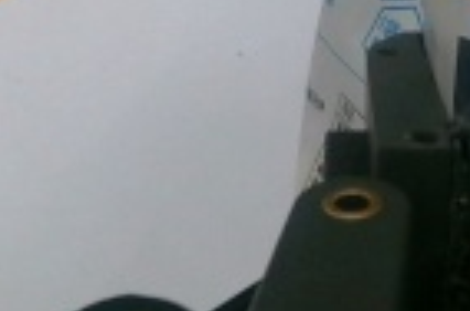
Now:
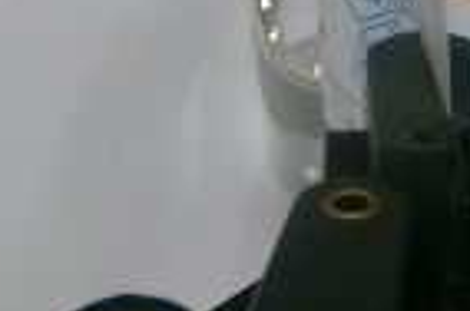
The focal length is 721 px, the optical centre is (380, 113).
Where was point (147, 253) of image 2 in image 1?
out of view
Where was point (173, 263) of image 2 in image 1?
out of view
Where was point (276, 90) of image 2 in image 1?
out of view
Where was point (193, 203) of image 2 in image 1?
out of view
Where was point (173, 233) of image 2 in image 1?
out of view
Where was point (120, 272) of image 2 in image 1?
out of view
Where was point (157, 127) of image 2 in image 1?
out of view
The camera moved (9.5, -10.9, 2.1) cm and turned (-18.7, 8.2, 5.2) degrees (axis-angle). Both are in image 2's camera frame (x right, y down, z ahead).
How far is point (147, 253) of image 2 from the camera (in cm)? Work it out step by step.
In image 1: out of view, so can't triangulate
Depth ≈ 26.4 cm
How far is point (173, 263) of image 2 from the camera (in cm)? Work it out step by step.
In image 1: out of view, so can't triangulate
Depth ≈ 26.3 cm
